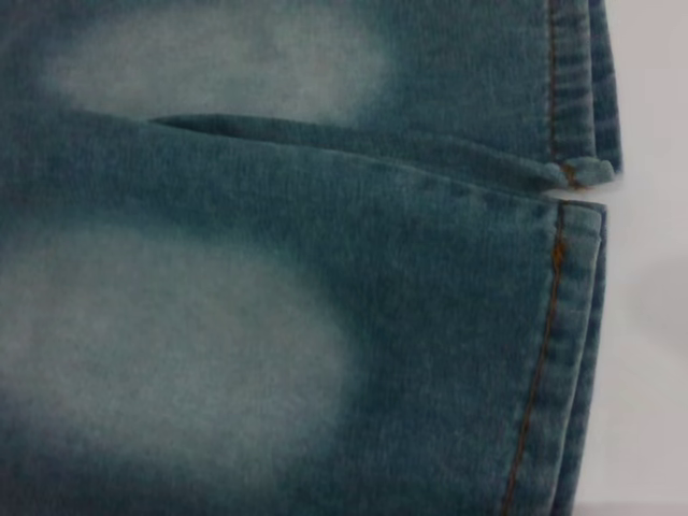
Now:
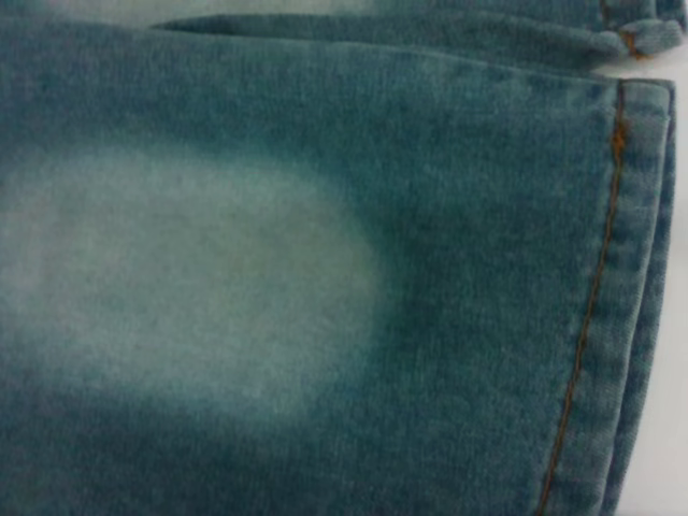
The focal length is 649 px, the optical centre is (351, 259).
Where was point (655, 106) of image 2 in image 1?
[589, 229]
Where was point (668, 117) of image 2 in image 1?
[599, 238]
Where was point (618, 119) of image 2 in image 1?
[558, 237]
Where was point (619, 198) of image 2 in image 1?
[557, 301]
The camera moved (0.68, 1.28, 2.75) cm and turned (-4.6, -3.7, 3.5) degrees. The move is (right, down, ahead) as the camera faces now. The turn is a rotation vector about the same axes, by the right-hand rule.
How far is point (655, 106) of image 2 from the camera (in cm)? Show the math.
Same point in image 1: (589, 229)
Lens distortion: small
Corrected for the turn = (589, 229) rotated by (4.6, 3.7, -3.5) degrees = (636, 159)
Shift in y = 159 − 106 = 53 px
Pixels from centre = 159 − 259 = -100 px
Depth = (focal length × move down − pixels from centre × move ahead) ÷ shift = (649 × 1.28 − (-100) × 2.75) ÷ 53 = (830.72 − (-275)) ÷ 53 = 1105.72 ÷ 53 = 20.9 cm
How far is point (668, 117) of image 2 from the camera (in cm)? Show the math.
Same point in image 1: (599, 238)
Lens distortion: small
Corrected for the turn = (599, 238) rotated by (4.6, 3.7, -3.5) degrees = (647, 167)
Shift in y = 167 − 117 = 50 px
Pixels from centre = 167 − 259 = -92 px
Depth = (focal length × move down − pixels from centre × move ahead) ÷ shift = (649 × 1.28 − (-92) × 2.75) ÷ 50 = (830.72 − (-253)) ÷ 50 = 1083.72 ÷ 50 = 21.7 cm
